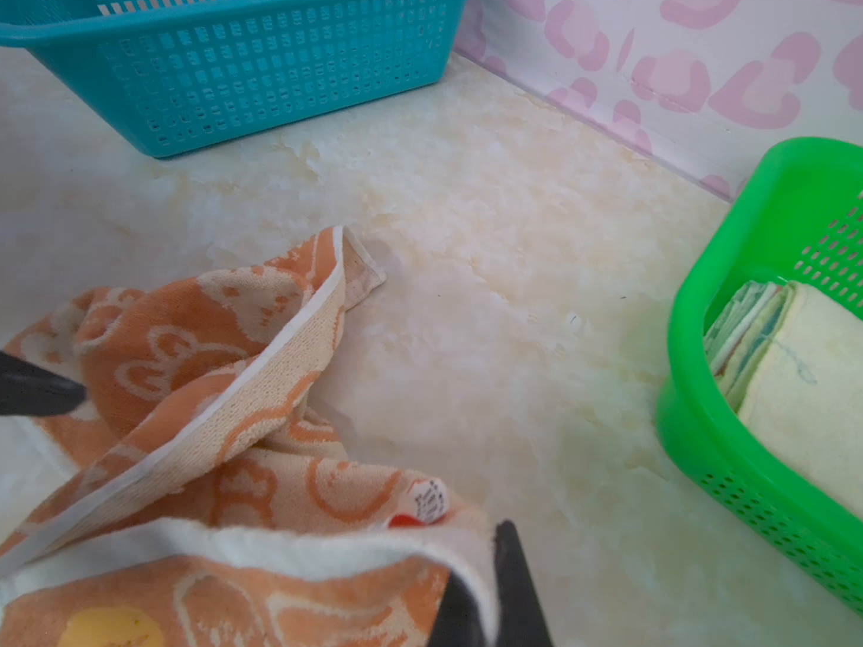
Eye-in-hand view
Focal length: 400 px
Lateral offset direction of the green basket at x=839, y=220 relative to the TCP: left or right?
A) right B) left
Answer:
A)
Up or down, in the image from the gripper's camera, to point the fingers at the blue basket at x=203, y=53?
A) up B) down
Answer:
A)
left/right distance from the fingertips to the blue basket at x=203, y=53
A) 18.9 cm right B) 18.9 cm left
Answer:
B)
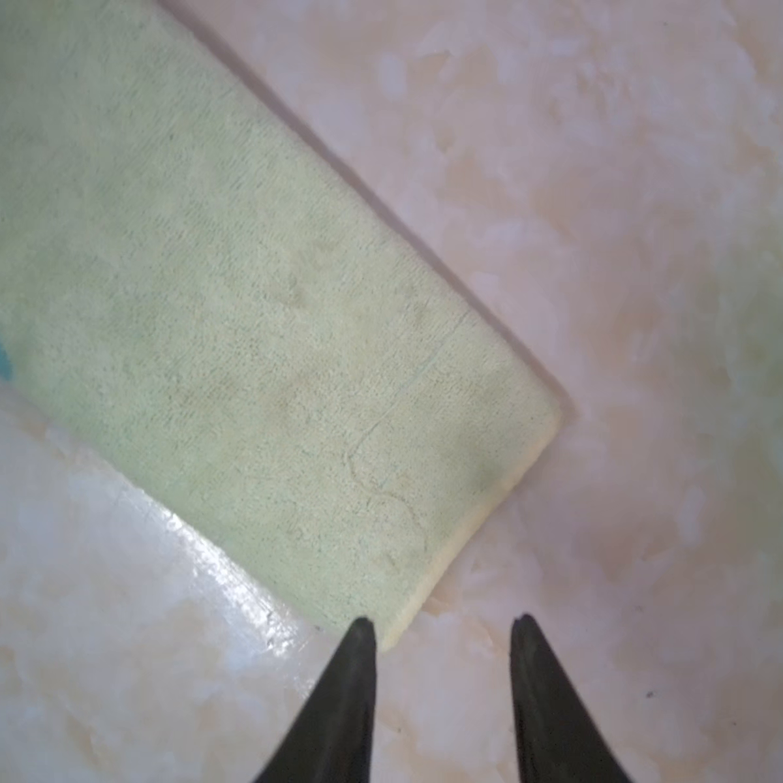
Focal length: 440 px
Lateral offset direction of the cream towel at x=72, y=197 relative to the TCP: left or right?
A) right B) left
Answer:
B)
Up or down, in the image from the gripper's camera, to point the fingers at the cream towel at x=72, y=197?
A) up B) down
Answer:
A)
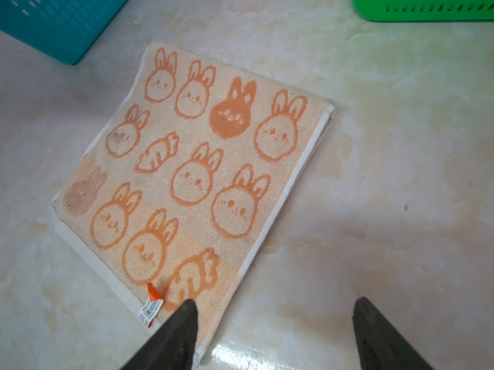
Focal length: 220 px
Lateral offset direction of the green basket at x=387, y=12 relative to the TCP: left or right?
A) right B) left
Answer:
A)
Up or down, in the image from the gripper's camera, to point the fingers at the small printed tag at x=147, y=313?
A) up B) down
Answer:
B)
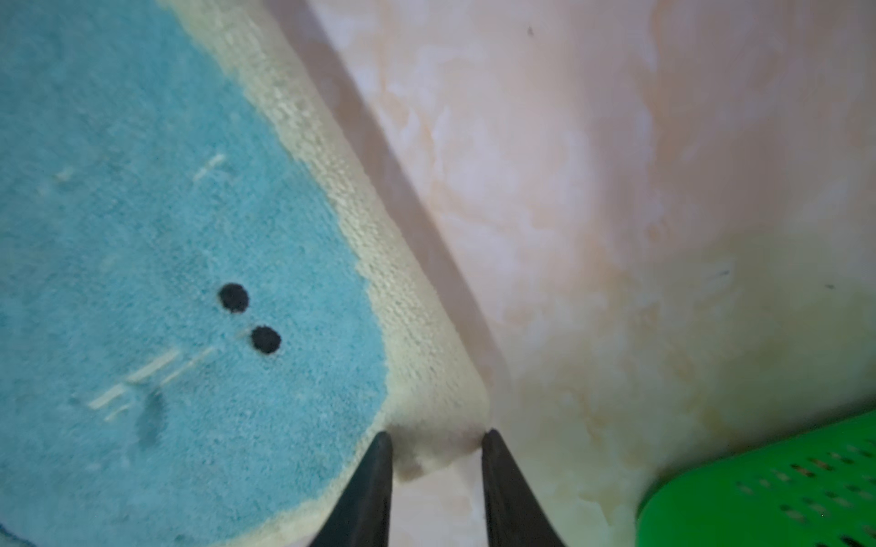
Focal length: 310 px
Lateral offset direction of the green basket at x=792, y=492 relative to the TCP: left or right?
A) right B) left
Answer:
A)
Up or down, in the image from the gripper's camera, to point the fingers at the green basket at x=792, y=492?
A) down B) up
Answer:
A)
